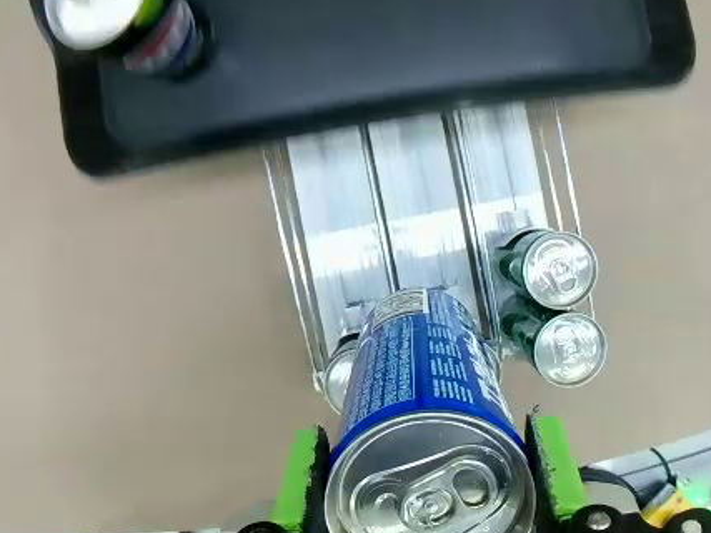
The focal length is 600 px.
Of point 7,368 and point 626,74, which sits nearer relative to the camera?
point 626,74

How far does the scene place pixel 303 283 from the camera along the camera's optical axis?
1.765ft

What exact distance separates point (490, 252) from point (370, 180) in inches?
4.85

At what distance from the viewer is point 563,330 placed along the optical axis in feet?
1.27

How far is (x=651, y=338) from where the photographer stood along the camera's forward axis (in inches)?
20.64

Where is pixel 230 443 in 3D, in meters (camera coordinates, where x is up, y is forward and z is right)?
(-0.169, 0.553, -0.122)

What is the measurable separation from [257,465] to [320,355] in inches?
5.02

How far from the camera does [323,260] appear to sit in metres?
0.53

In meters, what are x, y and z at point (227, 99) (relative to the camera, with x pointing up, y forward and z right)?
(0.149, 0.512, -0.114)

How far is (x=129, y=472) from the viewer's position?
56.0 cm

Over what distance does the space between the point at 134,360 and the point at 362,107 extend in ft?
1.05

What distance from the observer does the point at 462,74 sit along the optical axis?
1.640ft

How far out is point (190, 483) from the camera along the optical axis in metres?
0.56

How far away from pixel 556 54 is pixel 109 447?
57.3 cm

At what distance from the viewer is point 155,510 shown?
0.56 m

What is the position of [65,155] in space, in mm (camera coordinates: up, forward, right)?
(112, 542, -286)

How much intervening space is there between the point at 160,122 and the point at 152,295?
161 mm

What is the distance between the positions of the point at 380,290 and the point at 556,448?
0.40m

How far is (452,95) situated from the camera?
1.652 ft

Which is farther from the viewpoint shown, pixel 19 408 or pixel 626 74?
pixel 19 408

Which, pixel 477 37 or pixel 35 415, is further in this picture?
pixel 35 415
